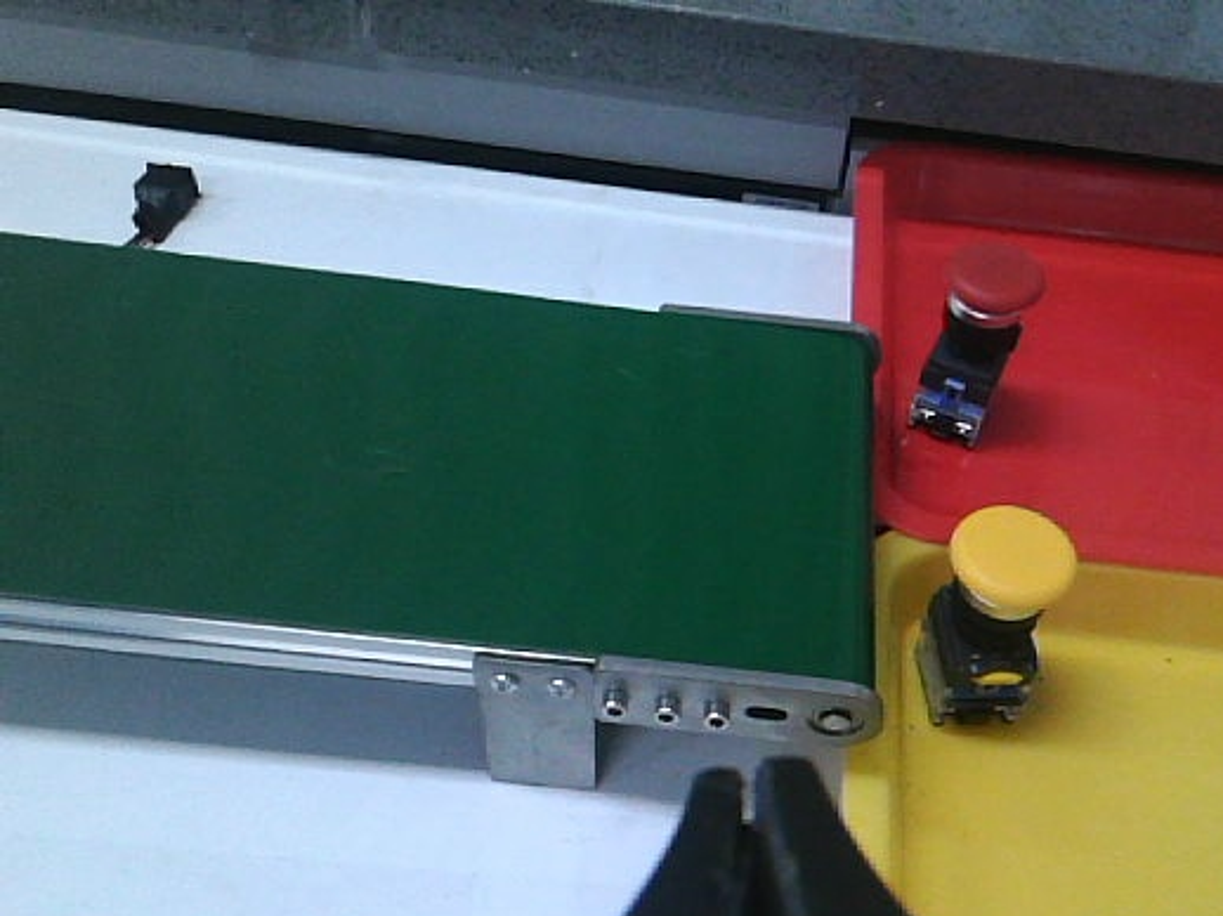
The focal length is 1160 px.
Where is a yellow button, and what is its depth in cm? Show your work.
Pixel: (1009, 553)
Endpoints: (984, 511), (1044, 607)
Apparent size = √((1044 − 984)² + (607 − 511)²) = 113 px
True size ≈ 3.6 cm
Depth = focal length × true size ÷ apparent size = 1160 × 3.6 ÷ 113 = 37.0 cm
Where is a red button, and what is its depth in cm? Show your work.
Pixel: (995, 277)
Endpoints: (950, 279), (1044, 279)
Apparent size = 1044 − 950 = 94 px
True size ≈ 3.5 cm
Depth = focal length × true size ÷ apparent size = 1160 × 3.5 ÷ 94 = 43.2 cm
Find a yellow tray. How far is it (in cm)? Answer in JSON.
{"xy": [1219, 872], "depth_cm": 36.8}
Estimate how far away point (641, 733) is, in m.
0.384
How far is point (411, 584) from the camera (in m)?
0.330
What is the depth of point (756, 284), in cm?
54.2
